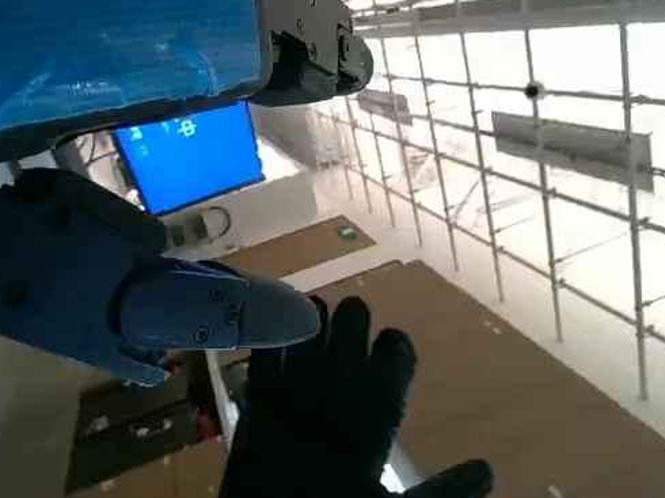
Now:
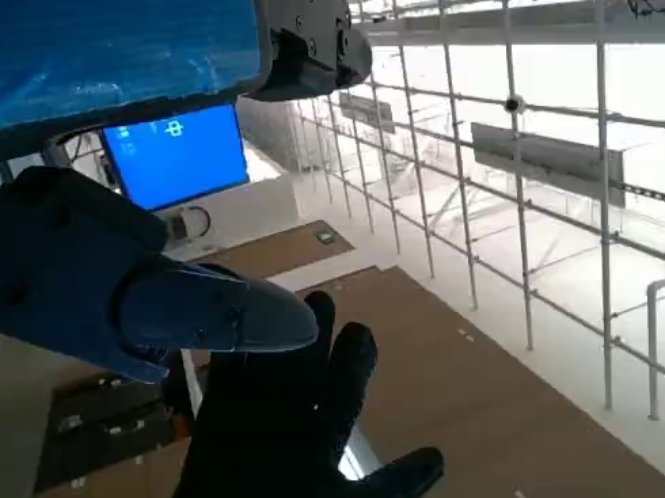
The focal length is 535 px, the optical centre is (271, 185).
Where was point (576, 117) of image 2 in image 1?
[599, 101]
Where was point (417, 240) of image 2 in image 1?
[439, 233]
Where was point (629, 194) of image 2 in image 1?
[658, 178]
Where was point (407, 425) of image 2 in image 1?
[435, 421]
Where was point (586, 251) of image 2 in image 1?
[615, 239]
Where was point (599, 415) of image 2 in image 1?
[635, 408]
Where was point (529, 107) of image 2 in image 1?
[551, 93]
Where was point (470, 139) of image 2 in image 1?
[490, 128]
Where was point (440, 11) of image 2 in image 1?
out of view
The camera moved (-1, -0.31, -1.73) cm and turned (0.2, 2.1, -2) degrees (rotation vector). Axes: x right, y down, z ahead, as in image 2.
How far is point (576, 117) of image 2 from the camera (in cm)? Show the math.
In image 1: (599, 101)
Lens distortion: small
Corrected for the turn = (599, 101) rotated by (-0.2, -2.1, 2) degrees = (575, 116)
Shift in x = 575 − 576 = -1 px, too small to triangulate
Depth ≈ 277.2 cm
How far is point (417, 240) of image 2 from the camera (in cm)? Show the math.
In image 1: (439, 233)
Lens distortion: small
Corrected for the turn = (439, 233) rotated by (-0.2, -2.1, 2) degrees = (416, 240)
Shift in x = 416 − 417 = -1 px, too small to triangulate
Depth ≈ 428.0 cm
